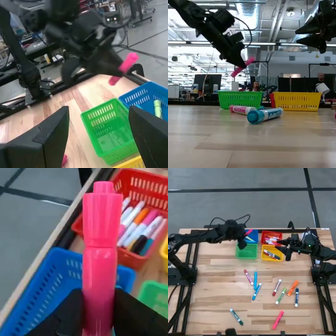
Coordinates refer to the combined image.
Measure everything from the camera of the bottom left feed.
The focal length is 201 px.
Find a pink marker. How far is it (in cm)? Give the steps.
Location: (101, 243)
Endpoints: (82, 276), (116, 278)
Size in pixels = sqrt((116 - 82)^2 + (278 - 276)^2) = 34 px
True size: about 1.6 cm
Depth = focal length * true size / size in pixels = 201 * 1.6 / 34 = 9.5 cm
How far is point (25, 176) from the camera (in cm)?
187.3
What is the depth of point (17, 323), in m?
0.236
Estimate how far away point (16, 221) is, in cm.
155.5
